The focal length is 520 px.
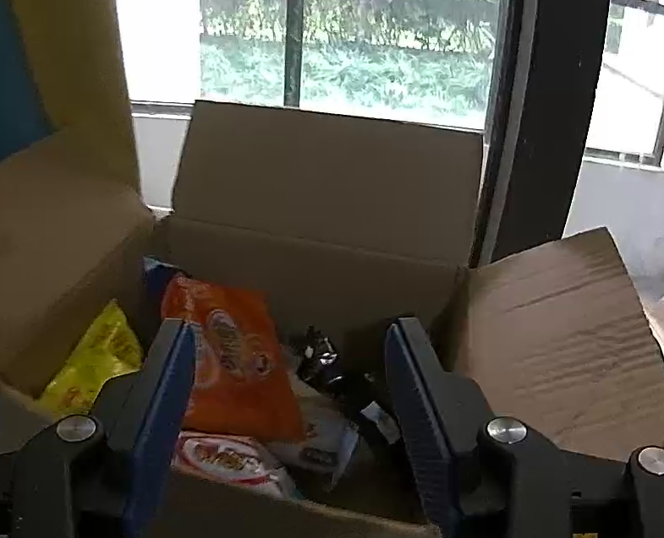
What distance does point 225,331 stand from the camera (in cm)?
39.1

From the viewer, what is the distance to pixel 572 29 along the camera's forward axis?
34.9cm

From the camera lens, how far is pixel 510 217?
17.07 inches

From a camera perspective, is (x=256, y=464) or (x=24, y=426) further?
(x=256, y=464)

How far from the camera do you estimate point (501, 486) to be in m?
0.075

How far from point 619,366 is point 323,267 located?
25.6cm

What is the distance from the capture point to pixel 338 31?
5.448 feet

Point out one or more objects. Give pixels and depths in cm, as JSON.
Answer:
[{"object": "orange packet", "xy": [234, 360], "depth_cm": 37.3}, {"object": "yellow packet", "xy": [95, 360], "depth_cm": 34.4}, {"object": "red-and-white packet", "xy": [230, 461], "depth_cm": 29.1}]

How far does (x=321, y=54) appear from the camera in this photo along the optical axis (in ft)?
5.606

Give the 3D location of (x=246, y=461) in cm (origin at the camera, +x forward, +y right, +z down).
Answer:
(29.4, -4.9, 11.7)

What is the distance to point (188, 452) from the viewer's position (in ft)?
0.949

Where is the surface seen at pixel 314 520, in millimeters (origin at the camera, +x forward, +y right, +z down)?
(225, -6, 119)

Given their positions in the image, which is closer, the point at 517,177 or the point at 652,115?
the point at 517,177

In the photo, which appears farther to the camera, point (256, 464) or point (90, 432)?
point (256, 464)

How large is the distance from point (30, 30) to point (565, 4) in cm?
41.8

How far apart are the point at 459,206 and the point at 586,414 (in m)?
0.220

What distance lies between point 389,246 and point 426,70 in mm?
1461

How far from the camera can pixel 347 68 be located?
1726mm
